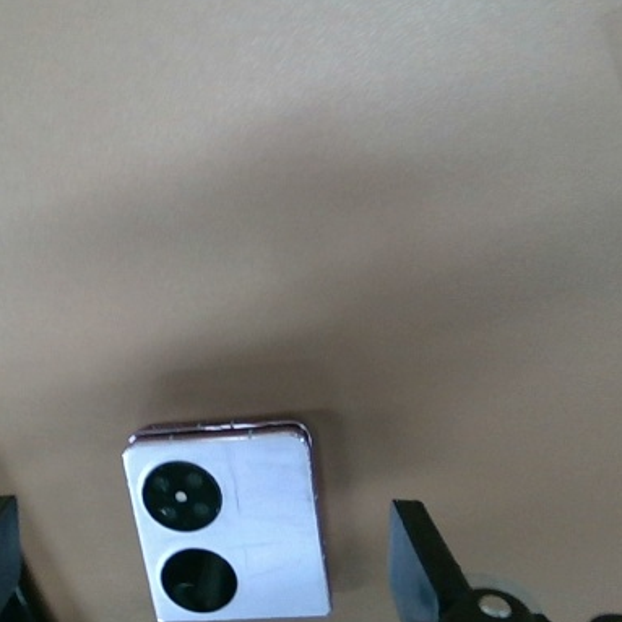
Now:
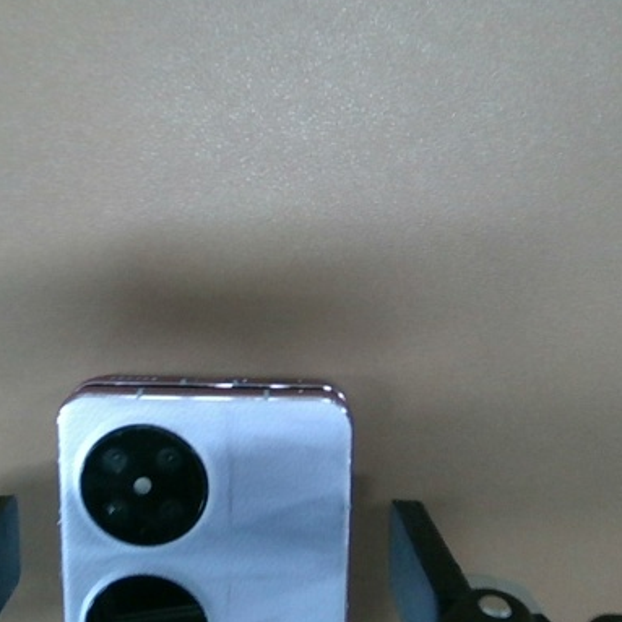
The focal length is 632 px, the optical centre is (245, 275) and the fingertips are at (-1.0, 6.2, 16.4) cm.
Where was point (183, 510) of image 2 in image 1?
[208, 508]
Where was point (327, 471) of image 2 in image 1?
[296, 478]
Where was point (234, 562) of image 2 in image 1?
[245, 537]
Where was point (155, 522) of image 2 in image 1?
[191, 517]
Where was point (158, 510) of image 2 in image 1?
[192, 510]
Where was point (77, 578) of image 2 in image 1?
[151, 553]
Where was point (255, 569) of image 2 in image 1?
[259, 539]
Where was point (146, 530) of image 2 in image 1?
[187, 522]
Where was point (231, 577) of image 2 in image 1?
[245, 545]
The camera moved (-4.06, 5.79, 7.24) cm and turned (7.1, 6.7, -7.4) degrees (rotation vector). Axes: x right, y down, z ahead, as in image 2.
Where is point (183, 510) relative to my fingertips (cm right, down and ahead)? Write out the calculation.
Same point in image 1: (208, 508)
Lens distortion: small
Without the rotation = (208, 508) rotated by (-7.1, -6.7, 7.4) degrees = (91, 594)
Shift in x = 91 − 183 = -92 px
Pixels from centre = 91 − 245 = -154 px
Depth = (focal length × move right − pixels from centre × move ahead) ÷ shift = (632 × (-4.06) − (-154) × 7.24) ÷ (-92) = (-2565.92 − (-1114.96)) ÷ (-92) = -1450.96 ÷ (-92) = 15.8 cm
Right of the camera = (x − centre x) × depth ÷ focal length = (183 − 245) × 15.8 ÷ 632 = -1.6 cm
Down from the camera = (y − centre y) × depth ÷ focal length = (510 − 275) × 15.8 ÷ 632 = 5.9 cm
From the fingertips = (right, down, depth) − fingertips = (-1.6, 5.9, 15.8) − (-1.0, 6.2, 16.4) = (-0.6, -0.3, -0.6) cm
Between the fingers? yes
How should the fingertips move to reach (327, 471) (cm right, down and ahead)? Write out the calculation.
Same point in image 1: (296, 478)
Lens distortion: small
Without the rotation = (296, 478) rotated by (-7.1, -6.7, 7.4) degrees = (190, 569)
Shift in x = 190 − 327 = -137 px
Pixels from centre = 190 − 245 = -55 px
Depth = (focal length × move right − pixels from centre × move ahead) ÷ shift = (632 × (-4.06) − (-55) × 7.24) ÷ (-137) = (-2565.92 − (-398.2)) ÷ (-137) = -2167.72 ÷ (-137) = 15.8 cm
Right of the camera = (x − centre x) × depth ÷ focal length = (327 − 245) × 15.8 ÷ 632 = 2.1 cm
Down from the camera = (y − centre y) × depth ÷ focal length = (471 − 275) × 15.8 ÷ 632 = 4.9 cm
From the fingertips = (right, down, depth) − fingertips = (2.1, 4.9, 15.8) − (-1.0, 6.2, 16.4) = (3.1, -1.3, -0.6) cm
Between the fingers? maybe
